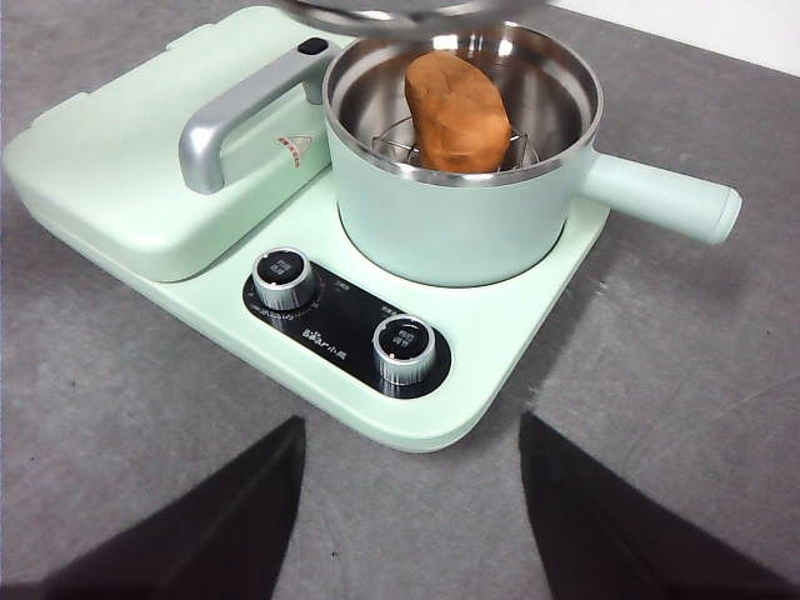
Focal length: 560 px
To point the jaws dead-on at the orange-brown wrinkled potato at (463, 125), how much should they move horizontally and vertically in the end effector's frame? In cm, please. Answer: Right 3 centimeters and up 5 centimeters.
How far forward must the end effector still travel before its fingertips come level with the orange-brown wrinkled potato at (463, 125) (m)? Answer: 0.22 meters.
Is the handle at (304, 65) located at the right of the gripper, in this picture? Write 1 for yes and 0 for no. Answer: 0
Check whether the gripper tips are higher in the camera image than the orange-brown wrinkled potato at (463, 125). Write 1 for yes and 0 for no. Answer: 0.
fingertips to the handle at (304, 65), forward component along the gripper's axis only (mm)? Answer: 282 millimeters.
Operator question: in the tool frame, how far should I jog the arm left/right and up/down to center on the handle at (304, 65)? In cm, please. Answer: Left 7 centimeters and up 8 centimeters.
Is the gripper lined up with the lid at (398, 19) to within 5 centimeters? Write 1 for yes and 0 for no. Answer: 0
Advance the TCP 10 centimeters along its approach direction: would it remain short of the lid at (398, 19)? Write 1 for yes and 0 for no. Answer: 1
